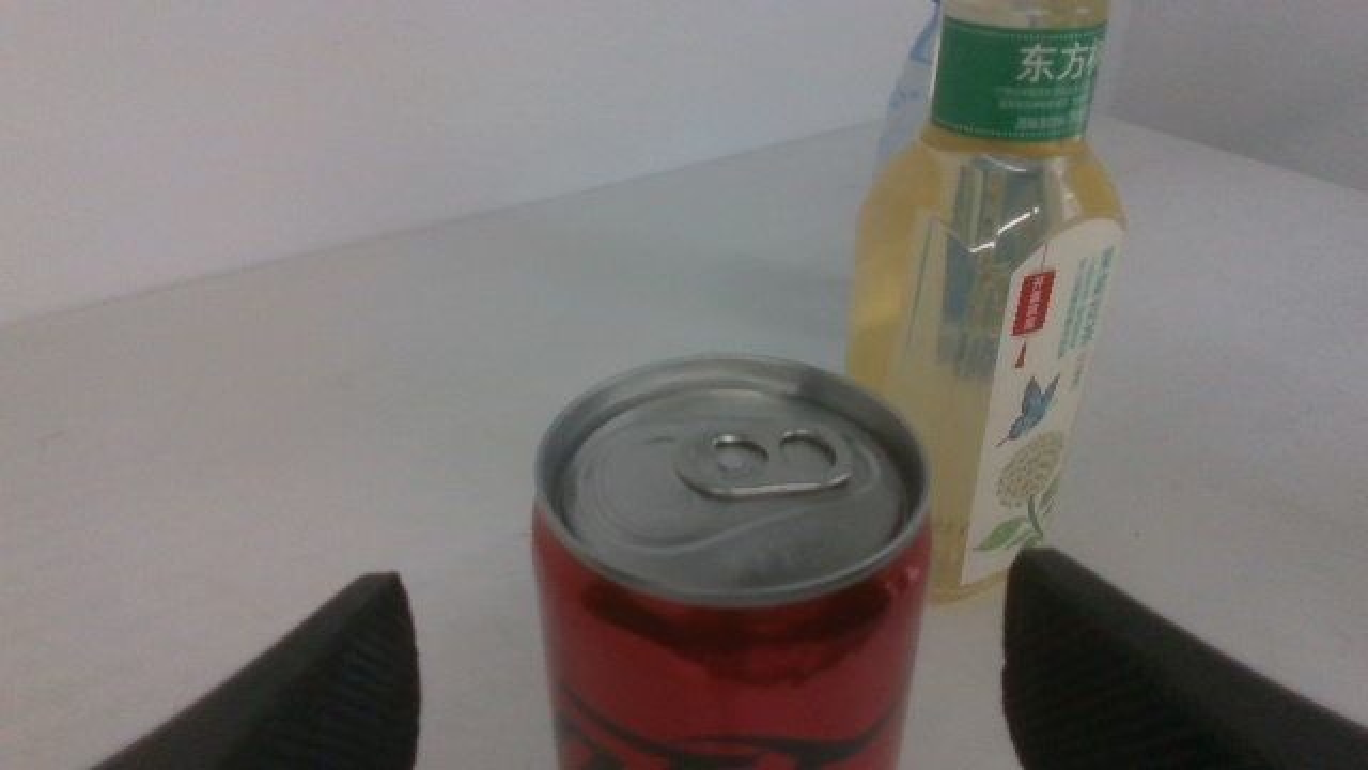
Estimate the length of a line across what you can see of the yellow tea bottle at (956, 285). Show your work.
Physical size ≈ 6.9 cm
Endpoints: (857, 262), (1098, 318)
Size in pixels = √((1098 - 857)² + (318 - 262)²) = 247 px
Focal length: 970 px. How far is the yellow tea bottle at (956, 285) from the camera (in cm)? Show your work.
Distance from the camera = focal length · physical size / size in pixels = 970 · 6.9 / 247 = 27.1 cm
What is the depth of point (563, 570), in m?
0.20
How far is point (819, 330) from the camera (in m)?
0.48
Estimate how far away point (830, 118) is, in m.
0.71
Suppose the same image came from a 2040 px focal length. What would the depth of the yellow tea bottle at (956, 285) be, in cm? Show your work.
Distance from the camera = focal length · physical size / size in pixels = 2040 · 6.9 / 247 = 57.0 cm
